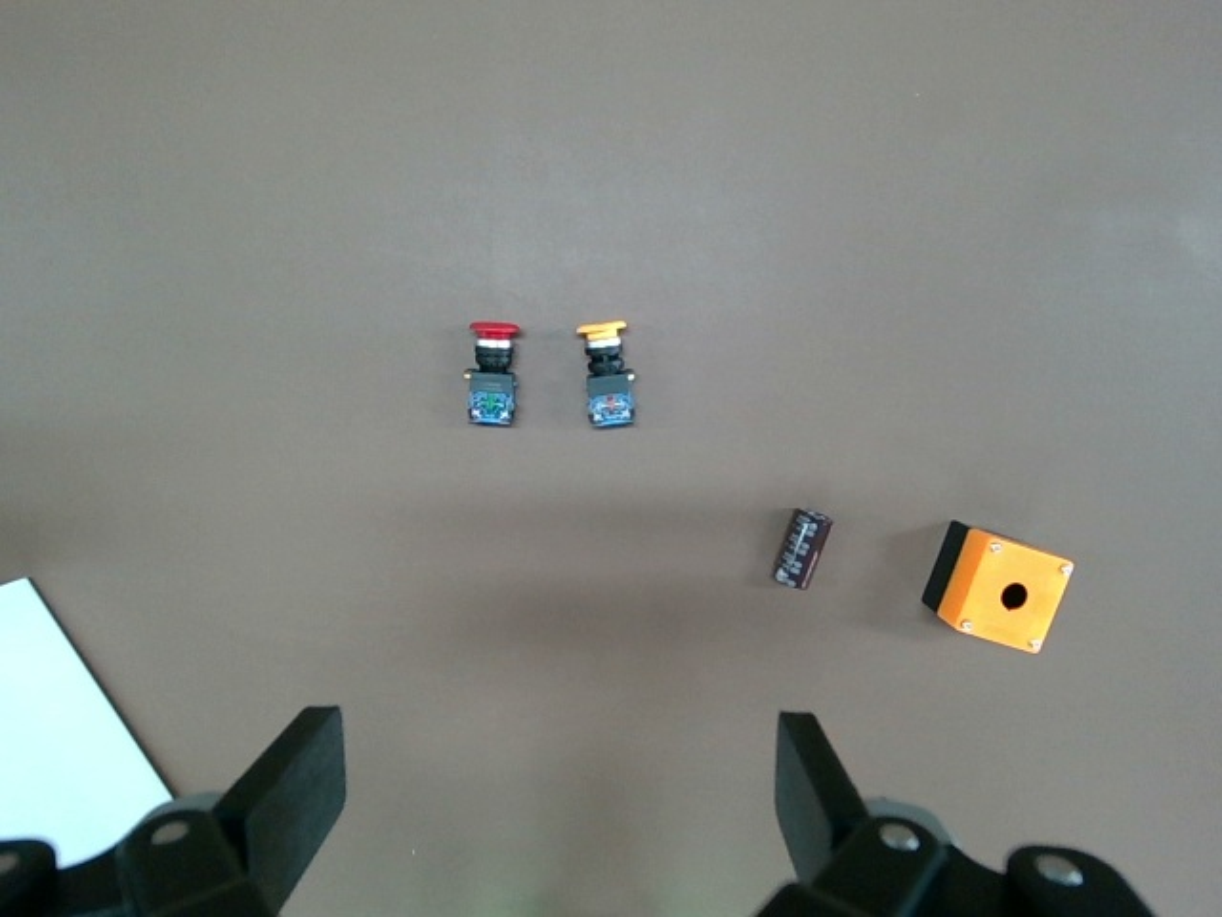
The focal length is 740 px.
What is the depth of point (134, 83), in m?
0.56
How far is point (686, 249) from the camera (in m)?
0.58
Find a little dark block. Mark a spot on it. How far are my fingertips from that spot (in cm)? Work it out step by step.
Where the fingertips would meet: at (567, 730), depth ≈ 16.4 cm
Little dark block: at (808, 530), depth ≈ 59.7 cm
Forward = object depth - fingertip depth = 59.7 - 16.4 = 43.3 cm
Right of the fingertips ≈ 16.7 cm
Down from the fingertips ≈ -0.4 cm
Straight-line distance = √(forward² + right² + down²) = √(43.3² + 16.7² + (-0.4)²) = 46.4 cm
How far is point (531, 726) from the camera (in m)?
0.64
